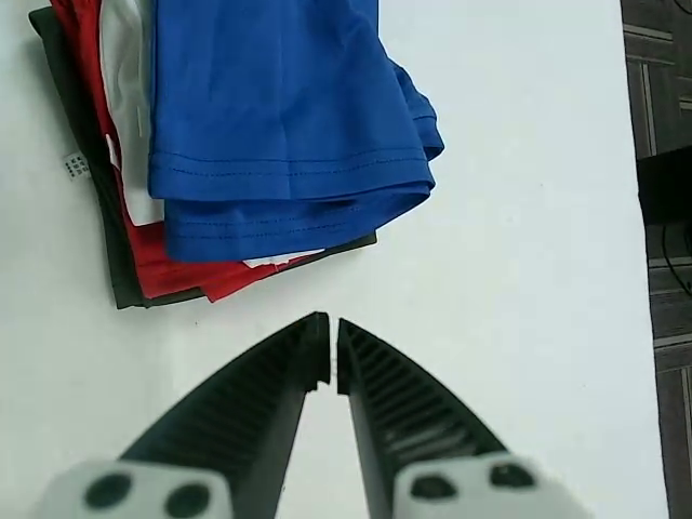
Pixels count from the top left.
So how far away from us is the blue shirt at (270, 97) in this picture, in cm?
23.3 centimeters
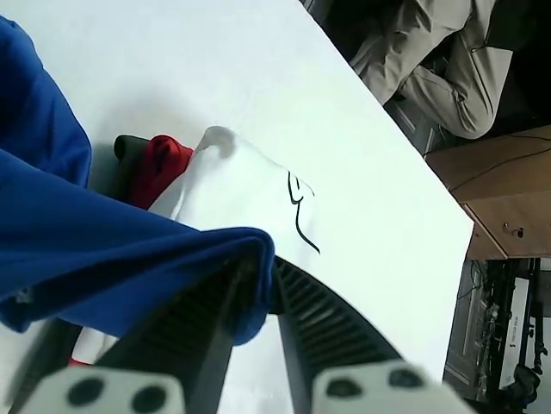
So how far away from us is the spot at pixel (21, 117) in this picture, in cm?
19.7 centimeters
